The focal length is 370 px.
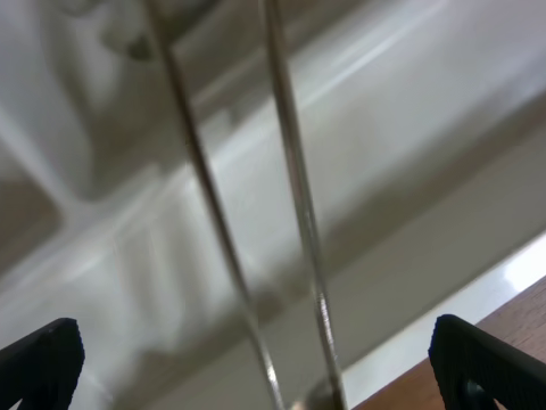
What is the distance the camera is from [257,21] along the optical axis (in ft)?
0.492

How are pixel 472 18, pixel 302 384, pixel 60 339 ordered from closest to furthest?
pixel 60 339 → pixel 302 384 → pixel 472 18

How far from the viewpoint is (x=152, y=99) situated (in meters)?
0.152

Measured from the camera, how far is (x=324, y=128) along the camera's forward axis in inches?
6.43

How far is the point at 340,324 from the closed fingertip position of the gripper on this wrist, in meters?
0.069

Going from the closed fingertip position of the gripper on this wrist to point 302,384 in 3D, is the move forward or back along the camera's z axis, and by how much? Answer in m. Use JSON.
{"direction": "forward", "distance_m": 0.045}

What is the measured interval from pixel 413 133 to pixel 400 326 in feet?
0.278

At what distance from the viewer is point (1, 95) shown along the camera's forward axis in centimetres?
14.4

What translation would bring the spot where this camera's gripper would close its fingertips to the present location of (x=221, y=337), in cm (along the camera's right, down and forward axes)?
(-2.1, 3.0, 8.3)

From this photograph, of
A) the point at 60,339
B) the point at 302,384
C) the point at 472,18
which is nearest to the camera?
the point at 60,339

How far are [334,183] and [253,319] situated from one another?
75 millimetres

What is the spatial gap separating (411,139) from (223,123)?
0.277ft

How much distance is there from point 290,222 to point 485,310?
8.3cm

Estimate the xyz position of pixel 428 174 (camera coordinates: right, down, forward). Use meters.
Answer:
(0.072, -0.014, 0.173)

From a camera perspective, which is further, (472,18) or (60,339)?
(472,18)

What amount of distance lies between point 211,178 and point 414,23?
109 mm

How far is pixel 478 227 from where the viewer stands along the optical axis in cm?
15.1

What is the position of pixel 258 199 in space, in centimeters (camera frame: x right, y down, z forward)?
(-0.7, -0.2, 16.6)

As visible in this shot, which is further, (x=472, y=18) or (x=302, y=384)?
(x=472, y=18)

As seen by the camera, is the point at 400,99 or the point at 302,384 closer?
the point at 302,384

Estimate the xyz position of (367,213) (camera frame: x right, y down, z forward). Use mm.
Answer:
(44, 4, 173)

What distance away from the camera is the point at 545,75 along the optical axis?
0.170m

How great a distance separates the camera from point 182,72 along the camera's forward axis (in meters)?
0.151

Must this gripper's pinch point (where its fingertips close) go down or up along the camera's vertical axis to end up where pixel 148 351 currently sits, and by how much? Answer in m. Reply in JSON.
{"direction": "down", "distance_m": 0.037}

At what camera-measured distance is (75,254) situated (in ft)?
0.528

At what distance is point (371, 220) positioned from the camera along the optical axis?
6.86 inches
